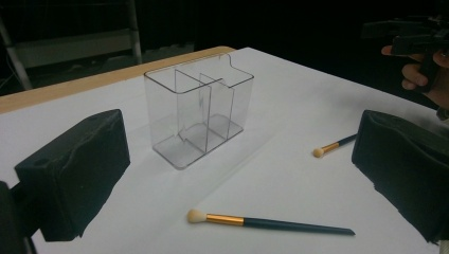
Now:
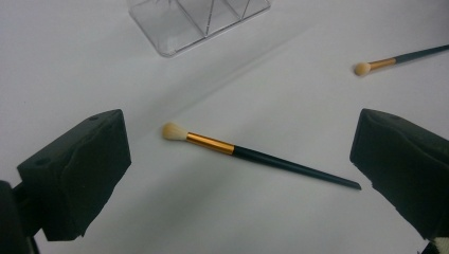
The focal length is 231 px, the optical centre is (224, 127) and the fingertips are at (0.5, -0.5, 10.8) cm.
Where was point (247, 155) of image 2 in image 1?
[255, 223]
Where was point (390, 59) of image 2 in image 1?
[334, 143]
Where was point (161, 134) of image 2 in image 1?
[187, 220]
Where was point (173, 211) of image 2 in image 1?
out of view
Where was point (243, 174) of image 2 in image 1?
[255, 240]
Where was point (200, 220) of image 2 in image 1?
out of view
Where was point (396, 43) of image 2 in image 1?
[336, 133]
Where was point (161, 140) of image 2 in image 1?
[187, 224]
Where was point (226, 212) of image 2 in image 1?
out of view
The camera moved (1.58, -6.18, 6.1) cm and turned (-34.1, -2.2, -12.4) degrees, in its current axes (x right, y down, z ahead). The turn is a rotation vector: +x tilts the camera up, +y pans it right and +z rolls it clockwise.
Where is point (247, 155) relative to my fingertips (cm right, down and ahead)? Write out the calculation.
In image 1: (255, 223)
Lens distortion: small
With the camera's turn undone = (255, 223) rotated by (34.1, 2.2, 12.4) degrees = (257, 86)
Shift in y = 86 - 155 = -69 px
Pixels from centre = 86 - 127 = -41 px
Depth = (focal length × move down - pixels from centre × move ahead) / shift = (231 × (-6.18) - (-41) × 6.1) / (-69) = (-1427.58 - (-250.1)) / (-69) = -1177.48 / (-69) = 17.1 cm
Right of the camera = (x - centre x) × depth / focal length = (247 - 224) × 17.1 / 231 = 1.7 cm
Down from the camera = (y - centre y) × depth / focal length = (155 - 127) × 17.1 / 231 = 2.1 cm
Offset = (right, down, depth) - fingertips = (1.7, 2.1, 17.1) - (0.5, -0.5, 10.8) = (1.2, 2.6, 6.3) cm
Between the fingers? no
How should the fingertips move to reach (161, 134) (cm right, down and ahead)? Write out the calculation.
In image 1: (187, 220)
Lens distortion: small
With the camera's turn undone = (187, 220) rotated by (34.1, 2.2, 12.4) degrees = (194, 69)
Shift in y = 69 - 134 = -65 px
Pixels from centre = 69 - 127 = -58 px
Depth = (focal length × move down - pixels from centre × move ahead) / shift = (231 × (-6.18) - (-58) × 6.1) / (-65) = (-1427.58 - (-353.8)) / (-65) = -1073.78 / (-65) = 16.5 cm
Right of the camera = (x - centre x) × depth / focal length = (161 - 224) × 16.5 / 231 = -4.5 cm
Down from the camera = (y - centre y) × depth / focal length = (134 - 127) × 16.5 / 231 = 0.5 cm
Offset = (right, down, depth) - fingertips = (-4.5, 0.5, 16.5) - (0.5, -0.5, 10.8) = (-5.0, 1.0, 5.7) cm
Between the fingers? no
